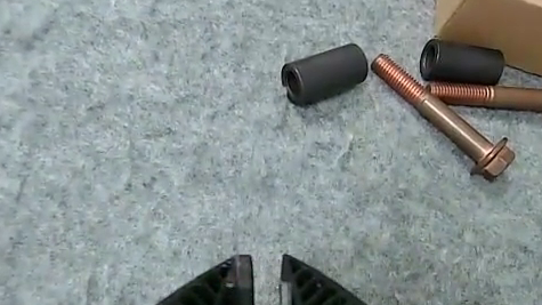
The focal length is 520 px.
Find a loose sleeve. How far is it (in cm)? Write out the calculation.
Location: (324, 73)
Opposite edges: (285, 89), (367, 61)
Span in pixels = √((367 − 285)² + (89 − 61)²) = 87 px
True span ≈ 3.9 cm
Depth = focal length × true span ÷ span in pixels = 520 × 3.9 ÷ 87 = 23.3 cm
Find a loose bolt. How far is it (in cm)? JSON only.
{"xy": [442, 117], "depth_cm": 22.6}
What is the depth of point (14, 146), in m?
0.209
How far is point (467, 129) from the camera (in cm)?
22.1
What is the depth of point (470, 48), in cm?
23.8
